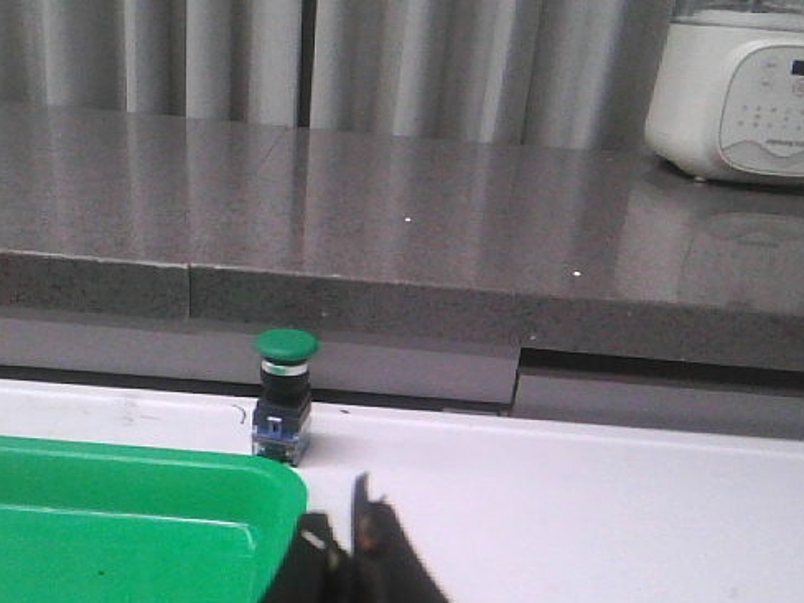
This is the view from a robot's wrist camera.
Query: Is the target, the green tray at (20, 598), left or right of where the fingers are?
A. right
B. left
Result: B.
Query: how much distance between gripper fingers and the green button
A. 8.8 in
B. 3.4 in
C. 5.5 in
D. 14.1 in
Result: D.
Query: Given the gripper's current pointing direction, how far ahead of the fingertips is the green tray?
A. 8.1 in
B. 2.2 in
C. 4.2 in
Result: A.
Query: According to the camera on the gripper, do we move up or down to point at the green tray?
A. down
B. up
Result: A.
